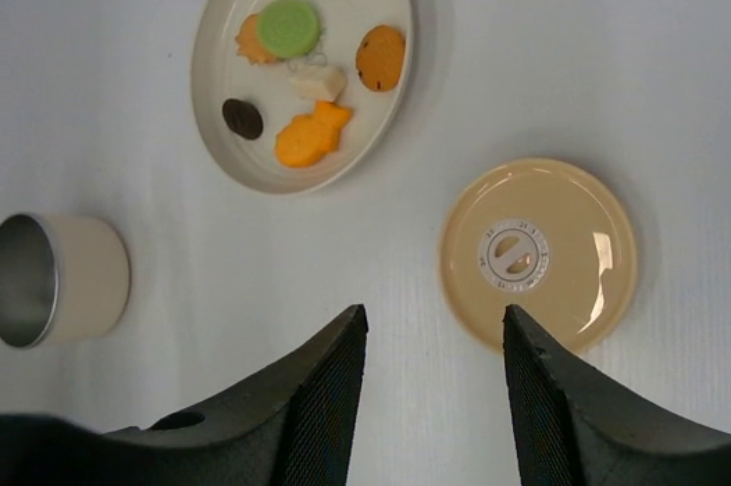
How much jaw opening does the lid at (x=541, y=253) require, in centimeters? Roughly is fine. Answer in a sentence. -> The real width of the lid at (x=541, y=253) is roughly 4 cm.
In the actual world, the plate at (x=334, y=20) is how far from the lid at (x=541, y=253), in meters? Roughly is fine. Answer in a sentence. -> In the real scene, the plate at (x=334, y=20) and the lid at (x=541, y=253) are separated by 0.22 m, point to point.
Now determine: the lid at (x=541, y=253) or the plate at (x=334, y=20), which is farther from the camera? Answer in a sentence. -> As for the lid at (x=541, y=253) and the plate at (x=334, y=20), the farther away is the plate.
